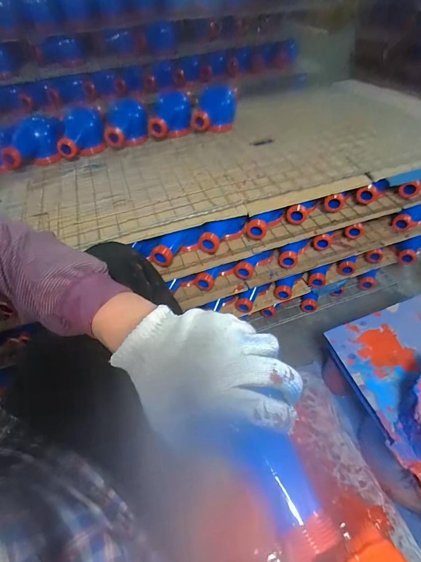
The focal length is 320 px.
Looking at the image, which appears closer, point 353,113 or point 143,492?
point 143,492

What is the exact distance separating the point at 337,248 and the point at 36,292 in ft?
2.267

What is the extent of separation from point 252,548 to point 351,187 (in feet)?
2.301

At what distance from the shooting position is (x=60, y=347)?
695 mm

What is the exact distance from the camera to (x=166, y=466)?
2.364ft

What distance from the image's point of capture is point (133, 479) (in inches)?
28.09

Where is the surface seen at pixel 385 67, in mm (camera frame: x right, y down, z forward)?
(720, -880, 1309)

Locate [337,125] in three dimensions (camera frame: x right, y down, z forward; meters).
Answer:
(0.311, -0.382, 0.778)

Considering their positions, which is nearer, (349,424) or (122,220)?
(122,220)

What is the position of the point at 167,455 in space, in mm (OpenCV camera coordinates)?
(-99, 403, 736)

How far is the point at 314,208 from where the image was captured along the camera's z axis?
2.408 ft

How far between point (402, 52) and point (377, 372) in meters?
1.383

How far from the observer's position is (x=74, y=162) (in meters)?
0.772

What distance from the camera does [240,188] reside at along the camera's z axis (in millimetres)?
634

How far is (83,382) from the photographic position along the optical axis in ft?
2.382

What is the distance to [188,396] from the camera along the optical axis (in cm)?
24.1

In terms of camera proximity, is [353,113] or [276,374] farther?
[353,113]

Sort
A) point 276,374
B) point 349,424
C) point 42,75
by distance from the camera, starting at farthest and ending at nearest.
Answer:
1. point 42,75
2. point 349,424
3. point 276,374

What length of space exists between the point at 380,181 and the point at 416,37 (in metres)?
1.067

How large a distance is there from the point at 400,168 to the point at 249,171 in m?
0.302

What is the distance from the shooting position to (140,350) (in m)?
0.261

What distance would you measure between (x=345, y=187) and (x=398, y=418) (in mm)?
419

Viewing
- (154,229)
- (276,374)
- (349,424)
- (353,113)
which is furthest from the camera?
(353,113)
